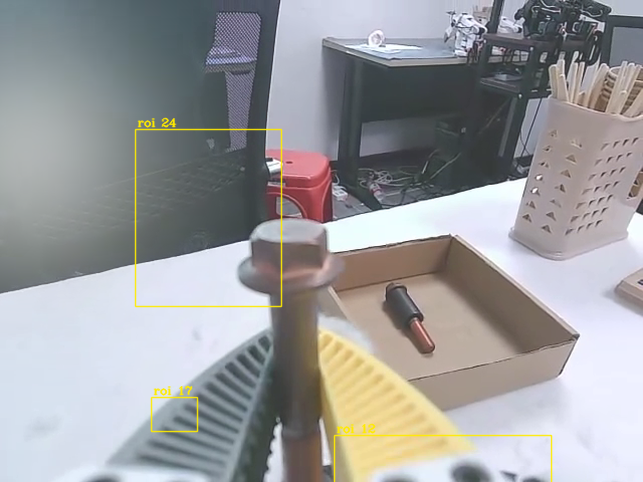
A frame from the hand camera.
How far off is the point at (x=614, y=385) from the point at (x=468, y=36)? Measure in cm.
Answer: 205.5 centimeters
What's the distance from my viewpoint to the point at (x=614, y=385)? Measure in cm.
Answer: 34.1 centimeters
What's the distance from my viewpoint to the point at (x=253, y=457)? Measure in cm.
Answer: 9.1 centimeters
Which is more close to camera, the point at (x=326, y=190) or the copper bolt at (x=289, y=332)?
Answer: The copper bolt at (x=289, y=332)
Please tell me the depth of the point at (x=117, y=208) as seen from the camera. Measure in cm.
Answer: 75.9 centimeters
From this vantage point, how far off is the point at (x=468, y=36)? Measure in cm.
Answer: 205.7 centimeters
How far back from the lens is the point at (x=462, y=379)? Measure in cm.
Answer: 29.9 centimeters
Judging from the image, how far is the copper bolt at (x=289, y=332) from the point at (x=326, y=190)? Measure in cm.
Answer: 155.1 centimeters
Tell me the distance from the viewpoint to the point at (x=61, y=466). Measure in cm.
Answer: 27.6 centimeters
